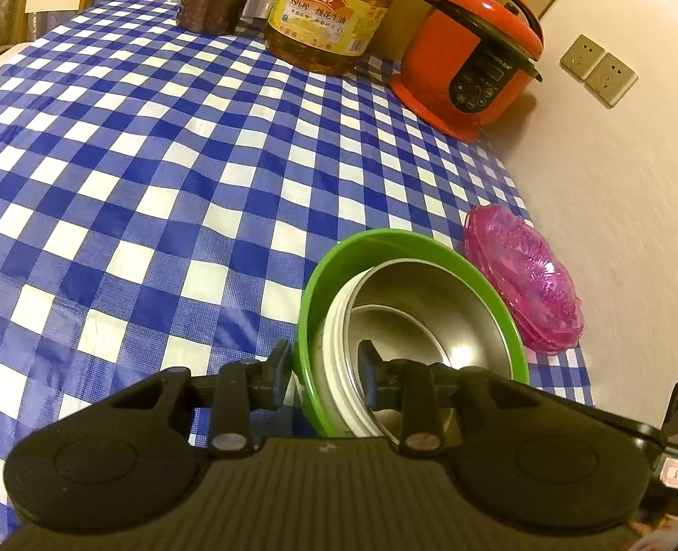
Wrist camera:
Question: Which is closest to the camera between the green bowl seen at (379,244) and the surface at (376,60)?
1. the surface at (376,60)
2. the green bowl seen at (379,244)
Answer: 2.

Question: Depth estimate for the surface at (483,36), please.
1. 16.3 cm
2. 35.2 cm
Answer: 2.

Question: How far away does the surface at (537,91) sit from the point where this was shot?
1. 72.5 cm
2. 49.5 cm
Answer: 2.

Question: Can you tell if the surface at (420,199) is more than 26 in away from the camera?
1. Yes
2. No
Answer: 2.

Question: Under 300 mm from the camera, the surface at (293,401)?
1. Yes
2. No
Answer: 1.

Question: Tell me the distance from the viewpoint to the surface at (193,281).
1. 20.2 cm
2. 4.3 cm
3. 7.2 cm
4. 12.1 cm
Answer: 1.

